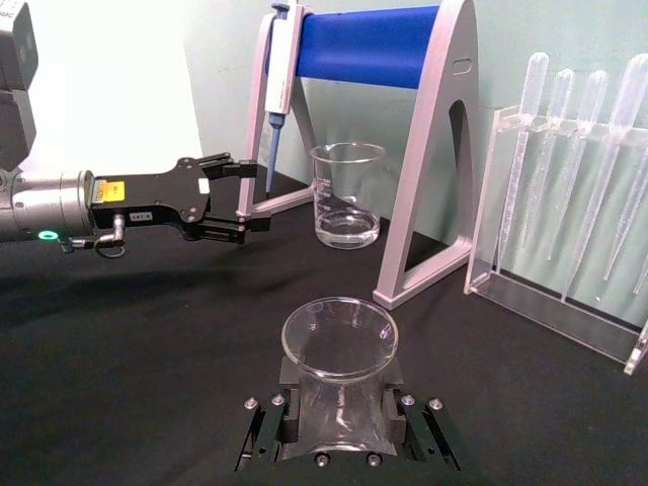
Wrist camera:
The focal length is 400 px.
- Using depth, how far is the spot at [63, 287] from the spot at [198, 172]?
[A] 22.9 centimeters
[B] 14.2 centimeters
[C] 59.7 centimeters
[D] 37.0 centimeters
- A
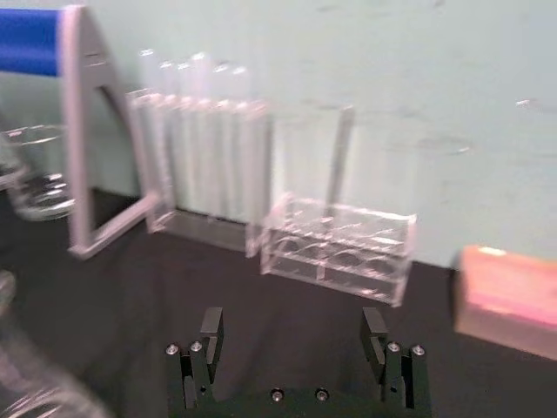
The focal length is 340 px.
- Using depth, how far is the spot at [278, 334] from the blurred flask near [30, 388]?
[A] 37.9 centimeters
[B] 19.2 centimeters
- B
